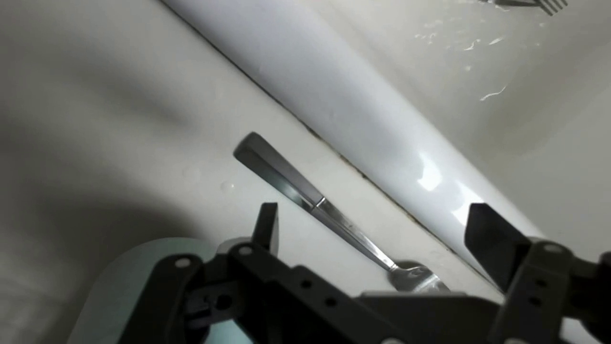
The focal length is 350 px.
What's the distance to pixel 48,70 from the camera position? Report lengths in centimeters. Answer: around 18.2 cm
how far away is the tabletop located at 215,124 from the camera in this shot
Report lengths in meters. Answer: around 0.193 m
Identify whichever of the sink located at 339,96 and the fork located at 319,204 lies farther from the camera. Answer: the fork
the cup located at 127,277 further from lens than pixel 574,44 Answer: no
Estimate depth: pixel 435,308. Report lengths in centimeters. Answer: around 9.1 cm
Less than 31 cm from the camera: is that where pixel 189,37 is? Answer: yes
